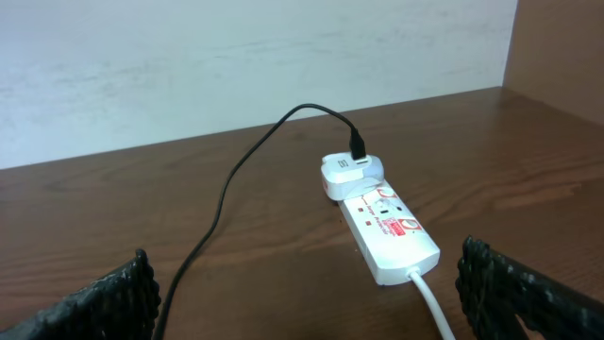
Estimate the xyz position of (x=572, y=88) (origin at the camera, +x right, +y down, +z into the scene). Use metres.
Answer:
(0.448, -0.131, 0.497)

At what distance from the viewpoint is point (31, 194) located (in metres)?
0.488

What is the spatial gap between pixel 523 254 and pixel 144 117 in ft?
1.977

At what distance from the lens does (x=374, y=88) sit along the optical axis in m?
0.618

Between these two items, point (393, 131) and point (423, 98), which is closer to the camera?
point (393, 131)

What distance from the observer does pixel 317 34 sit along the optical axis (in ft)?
1.807

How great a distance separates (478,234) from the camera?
1.022 feet

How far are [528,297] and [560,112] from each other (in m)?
0.607

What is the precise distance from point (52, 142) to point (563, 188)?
2.627 feet

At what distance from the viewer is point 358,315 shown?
0.823ft

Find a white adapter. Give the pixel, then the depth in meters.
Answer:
(351, 173), 0.334 meters

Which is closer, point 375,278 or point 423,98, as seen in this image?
point 375,278

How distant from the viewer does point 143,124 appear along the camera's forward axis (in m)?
0.578

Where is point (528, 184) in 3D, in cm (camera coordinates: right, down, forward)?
(27.8, 2.0, 36.9)

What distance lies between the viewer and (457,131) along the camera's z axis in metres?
0.500

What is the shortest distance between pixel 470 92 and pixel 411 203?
412mm

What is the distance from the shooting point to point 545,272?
10.47 inches

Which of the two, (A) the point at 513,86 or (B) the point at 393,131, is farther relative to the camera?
(A) the point at 513,86
